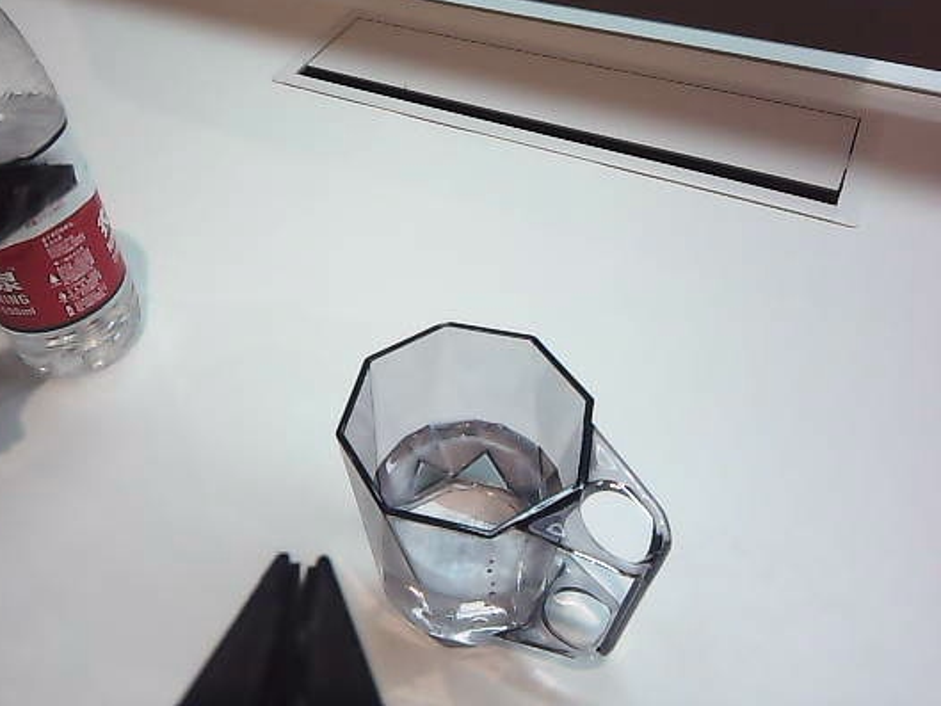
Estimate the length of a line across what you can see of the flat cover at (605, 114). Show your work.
Physical span ≈ 37.8 cm
Edge pixels: (318, 48), (847, 170)
Span in the image = √((847 − 318)² + (170 − 48)²) = 543 px
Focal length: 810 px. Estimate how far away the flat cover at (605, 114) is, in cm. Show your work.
Depth = focal length × physical span / span in the image = 810 × 37.8 / 543 = 56.4 cm
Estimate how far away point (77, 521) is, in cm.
35.4
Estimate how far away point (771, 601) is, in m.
0.310
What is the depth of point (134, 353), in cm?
42.3
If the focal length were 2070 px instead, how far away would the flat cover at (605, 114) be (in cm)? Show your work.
Depth = focal length × physical span / span in the image = 2070 × 37.8 / 543 = 144.1 cm
